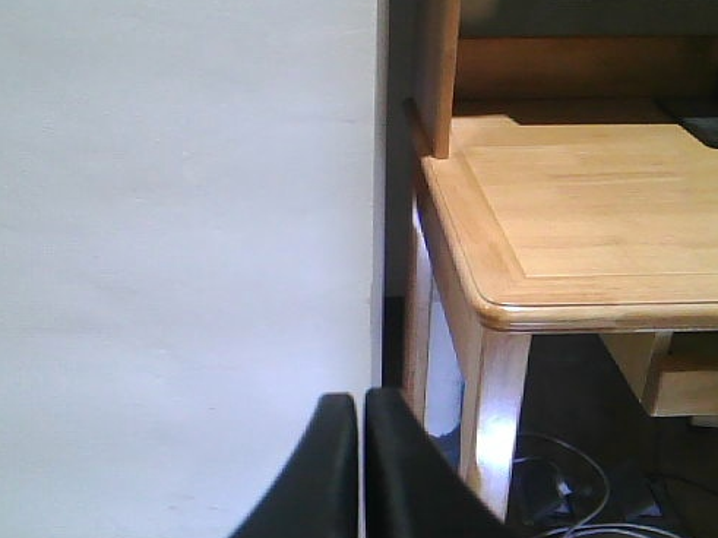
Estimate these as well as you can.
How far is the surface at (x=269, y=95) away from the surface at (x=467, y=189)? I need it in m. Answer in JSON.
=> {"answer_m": 0.218}
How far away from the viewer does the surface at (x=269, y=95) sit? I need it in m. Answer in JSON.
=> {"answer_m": 0.726}
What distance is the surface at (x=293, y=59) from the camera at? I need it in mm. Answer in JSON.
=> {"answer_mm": 709}
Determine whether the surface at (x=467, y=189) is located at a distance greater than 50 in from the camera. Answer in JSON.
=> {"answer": false}
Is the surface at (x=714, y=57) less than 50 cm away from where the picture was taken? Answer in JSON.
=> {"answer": false}
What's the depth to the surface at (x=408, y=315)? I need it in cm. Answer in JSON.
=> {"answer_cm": 108.3}
